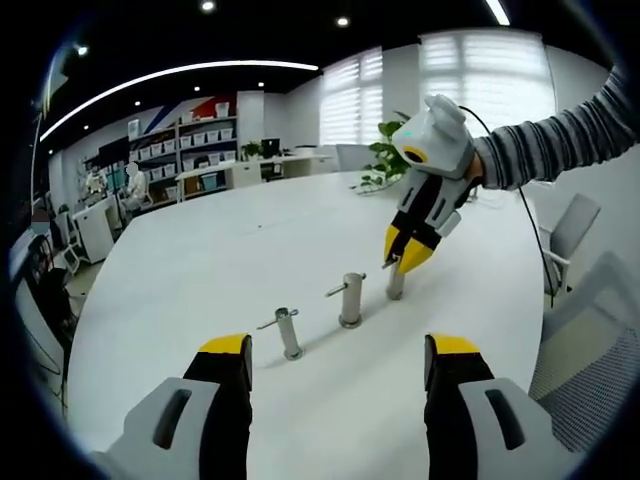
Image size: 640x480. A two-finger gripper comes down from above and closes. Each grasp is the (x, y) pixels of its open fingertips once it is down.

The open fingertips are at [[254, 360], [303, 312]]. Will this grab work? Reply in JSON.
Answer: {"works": true}

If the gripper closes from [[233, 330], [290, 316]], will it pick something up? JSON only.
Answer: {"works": false, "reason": "slips"}

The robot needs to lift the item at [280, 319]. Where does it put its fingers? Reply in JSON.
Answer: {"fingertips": [[254, 352], [308, 321]]}

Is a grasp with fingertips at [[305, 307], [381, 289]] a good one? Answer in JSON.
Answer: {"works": true}

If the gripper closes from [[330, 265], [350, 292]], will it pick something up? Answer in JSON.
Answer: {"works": false, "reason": "finger_hits_object"}

